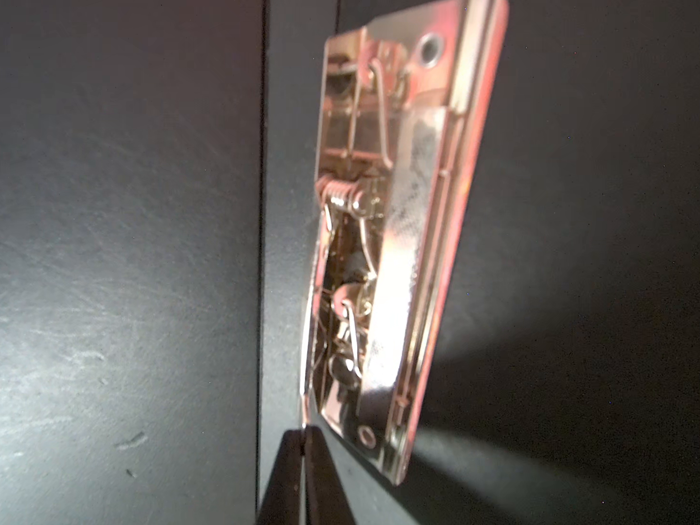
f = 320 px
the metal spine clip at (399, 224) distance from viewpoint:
7.5 cm
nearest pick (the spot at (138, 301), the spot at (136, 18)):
the spot at (136, 18)
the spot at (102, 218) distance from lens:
7.9 cm
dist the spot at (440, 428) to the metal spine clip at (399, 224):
4.5 cm
